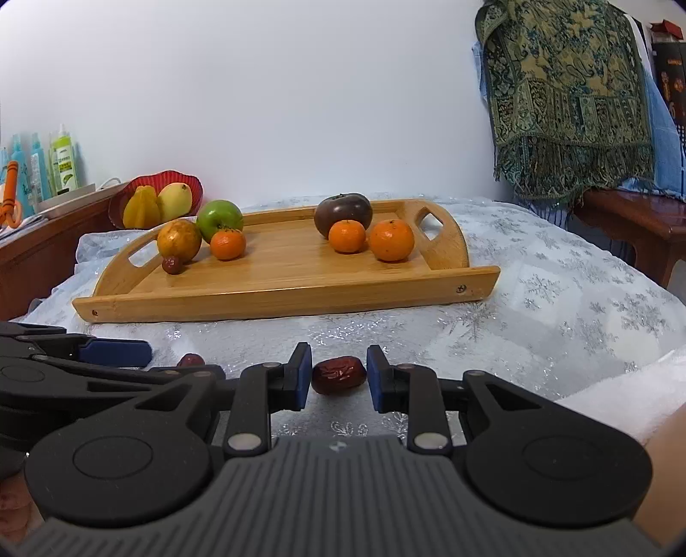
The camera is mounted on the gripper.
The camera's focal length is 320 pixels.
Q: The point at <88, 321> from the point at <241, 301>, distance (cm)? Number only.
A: 18.2
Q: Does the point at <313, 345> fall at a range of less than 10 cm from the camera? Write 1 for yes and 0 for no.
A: 0
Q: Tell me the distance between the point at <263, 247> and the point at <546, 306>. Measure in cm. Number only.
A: 30.0
